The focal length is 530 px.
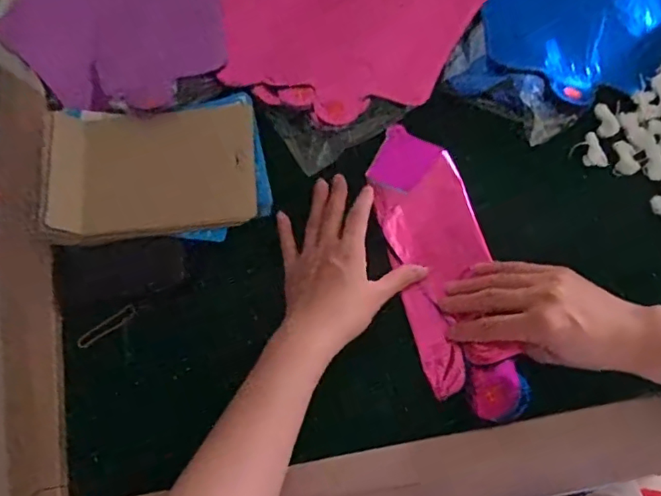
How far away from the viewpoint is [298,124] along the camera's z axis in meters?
0.51

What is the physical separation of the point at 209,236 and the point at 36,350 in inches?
6.68

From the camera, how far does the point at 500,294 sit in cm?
40.1

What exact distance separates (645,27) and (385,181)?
0.30 m

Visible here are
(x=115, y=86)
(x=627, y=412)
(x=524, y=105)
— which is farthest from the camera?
(x=115, y=86)

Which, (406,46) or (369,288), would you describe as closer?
(369,288)

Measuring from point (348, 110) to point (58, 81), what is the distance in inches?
11.50

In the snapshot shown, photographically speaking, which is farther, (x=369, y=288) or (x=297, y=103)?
(x=297, y=103)

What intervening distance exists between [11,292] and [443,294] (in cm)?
35.9

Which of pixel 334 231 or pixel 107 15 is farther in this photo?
pixel 107 15

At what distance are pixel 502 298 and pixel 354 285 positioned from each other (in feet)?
0.38

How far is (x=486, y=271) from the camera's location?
0.43 m

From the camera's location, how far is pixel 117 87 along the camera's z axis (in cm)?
54.4

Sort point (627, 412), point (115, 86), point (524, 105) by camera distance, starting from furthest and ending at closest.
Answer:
point (115, 86), point (524, 105), point (627, 412)

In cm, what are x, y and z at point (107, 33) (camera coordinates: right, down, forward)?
(-23.0, -21.8, 58.0)

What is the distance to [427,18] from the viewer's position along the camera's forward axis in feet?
1.73

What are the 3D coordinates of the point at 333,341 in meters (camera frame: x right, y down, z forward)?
(0.003, 0.074, 0.405)

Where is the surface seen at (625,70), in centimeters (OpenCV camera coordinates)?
(27.7, -16.4, 50.0)

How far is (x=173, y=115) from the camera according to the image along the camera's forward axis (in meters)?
0.52

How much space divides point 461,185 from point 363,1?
8.51 inches

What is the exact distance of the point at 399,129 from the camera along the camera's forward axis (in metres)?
0.50

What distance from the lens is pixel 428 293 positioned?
17.63 inches

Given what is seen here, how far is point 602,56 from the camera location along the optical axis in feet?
1.67
